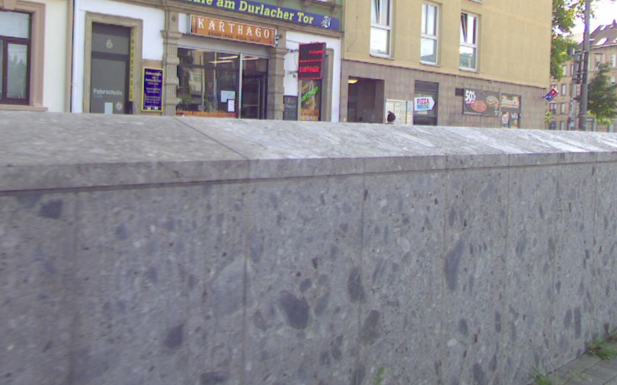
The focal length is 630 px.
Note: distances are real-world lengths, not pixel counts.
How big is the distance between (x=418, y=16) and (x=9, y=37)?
579 inches

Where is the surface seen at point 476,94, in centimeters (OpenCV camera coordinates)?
(666, -382, 2626)

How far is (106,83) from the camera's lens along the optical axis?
14.0 meters

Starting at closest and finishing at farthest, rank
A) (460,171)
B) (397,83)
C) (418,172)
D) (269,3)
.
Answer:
(418,172)
(460,171)
(269,3)
(397,83)

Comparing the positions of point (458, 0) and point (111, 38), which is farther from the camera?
point (458, 0)

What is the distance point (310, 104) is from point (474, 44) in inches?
358

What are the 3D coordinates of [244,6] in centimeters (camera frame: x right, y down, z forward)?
(-171, -477, 1638)

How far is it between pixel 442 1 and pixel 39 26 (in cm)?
1591

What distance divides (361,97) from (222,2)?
812cm

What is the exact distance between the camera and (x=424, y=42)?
23.4 meters

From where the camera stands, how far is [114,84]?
14149 mm

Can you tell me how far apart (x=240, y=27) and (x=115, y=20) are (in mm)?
3632

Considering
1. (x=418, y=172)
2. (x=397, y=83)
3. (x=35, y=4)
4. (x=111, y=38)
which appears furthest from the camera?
(x=397, y=83)

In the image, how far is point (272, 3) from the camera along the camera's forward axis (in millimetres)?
17156

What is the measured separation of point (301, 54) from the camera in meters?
17.8

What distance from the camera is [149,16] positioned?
14.4 metres

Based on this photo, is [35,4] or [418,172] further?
[35,4]

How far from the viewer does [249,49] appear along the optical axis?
17183 millimetres

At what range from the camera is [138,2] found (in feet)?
46.4

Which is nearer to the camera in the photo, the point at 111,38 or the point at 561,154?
the point at 561,154

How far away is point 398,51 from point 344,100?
3182 mm

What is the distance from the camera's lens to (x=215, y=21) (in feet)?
51.2

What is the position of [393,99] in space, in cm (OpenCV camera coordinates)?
(285, -309, 2193)
